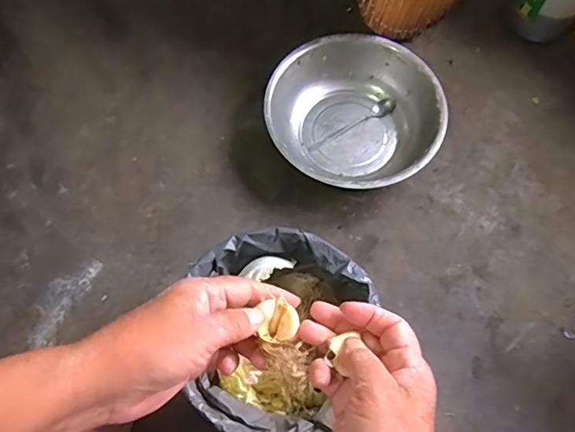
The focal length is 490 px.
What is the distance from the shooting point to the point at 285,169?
0.819 meters

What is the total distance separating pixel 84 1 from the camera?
916 millimetres

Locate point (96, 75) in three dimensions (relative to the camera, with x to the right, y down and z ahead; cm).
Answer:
(-33.8, -24.8, 87.8)

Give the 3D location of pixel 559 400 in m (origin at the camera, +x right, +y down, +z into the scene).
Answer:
(0.389, 0.263, 0.704)

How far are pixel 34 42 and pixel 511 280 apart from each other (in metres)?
0.912

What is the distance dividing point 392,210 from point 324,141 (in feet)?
0.541

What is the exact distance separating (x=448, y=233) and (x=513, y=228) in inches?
4.15

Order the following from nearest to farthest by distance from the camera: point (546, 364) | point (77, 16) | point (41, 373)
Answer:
point (41, 373)
point (546, 364)
point (77, 16)

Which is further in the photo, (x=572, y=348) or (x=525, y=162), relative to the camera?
(x=525, y=162)

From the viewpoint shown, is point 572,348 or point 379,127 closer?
point 572,348

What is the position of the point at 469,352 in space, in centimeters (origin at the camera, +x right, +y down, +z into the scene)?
(26.6, 19.9, 72.0)

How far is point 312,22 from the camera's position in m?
0.941

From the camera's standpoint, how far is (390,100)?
33.76 inches

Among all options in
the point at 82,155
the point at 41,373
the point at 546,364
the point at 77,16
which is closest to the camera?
the point at 41,373

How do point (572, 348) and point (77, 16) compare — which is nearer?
point (572, 348)

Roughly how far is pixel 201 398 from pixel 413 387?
0.266 metres

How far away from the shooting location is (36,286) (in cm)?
75.5

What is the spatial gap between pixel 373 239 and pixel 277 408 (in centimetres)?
32.0

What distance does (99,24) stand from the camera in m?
0.906

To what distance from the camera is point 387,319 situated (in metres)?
0.334

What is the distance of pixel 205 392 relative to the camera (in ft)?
1.645

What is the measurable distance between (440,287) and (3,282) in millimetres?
667

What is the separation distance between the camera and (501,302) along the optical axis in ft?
2.458
